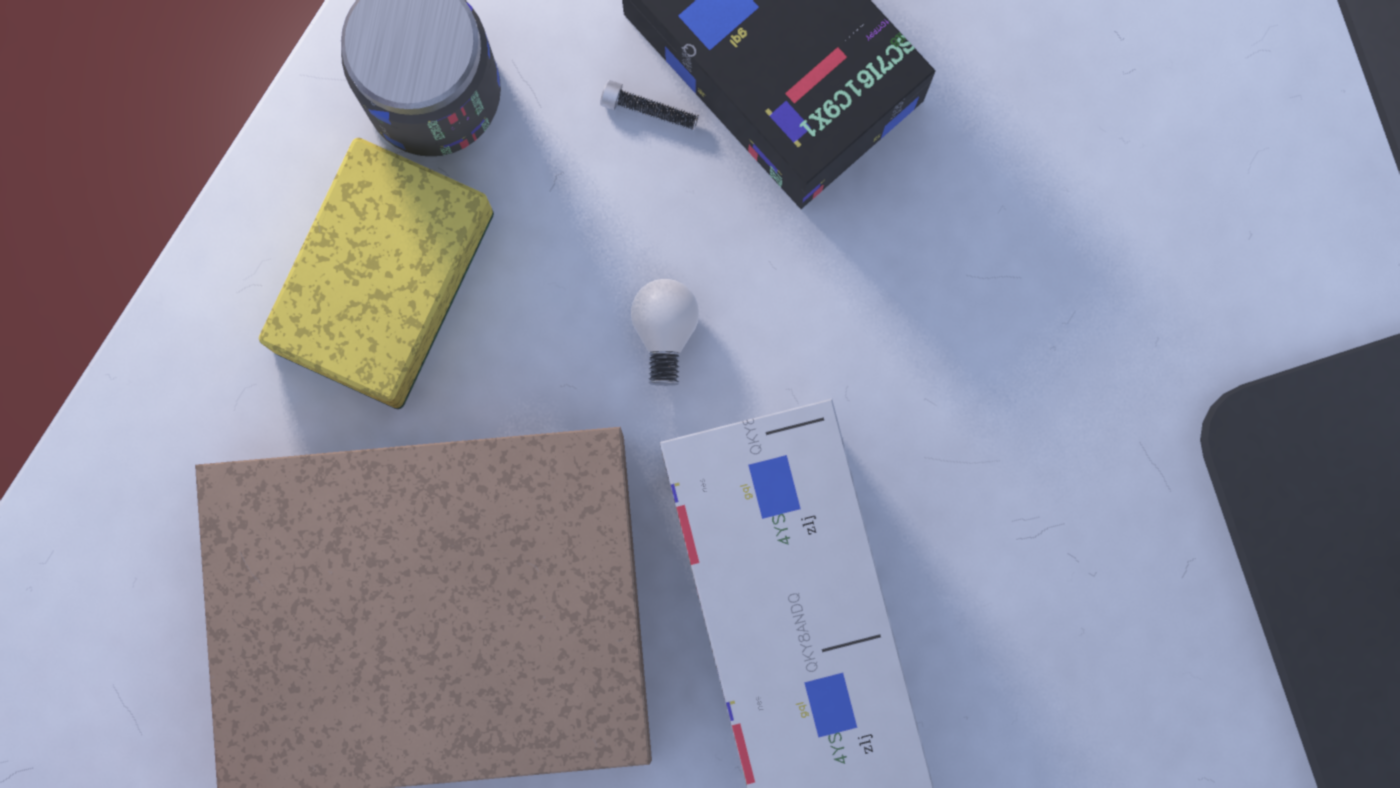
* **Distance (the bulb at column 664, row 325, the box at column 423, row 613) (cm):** 16.4
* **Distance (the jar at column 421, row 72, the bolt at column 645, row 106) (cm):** 12.5
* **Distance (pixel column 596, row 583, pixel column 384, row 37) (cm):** 24.6
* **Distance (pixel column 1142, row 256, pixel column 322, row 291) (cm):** 36.6
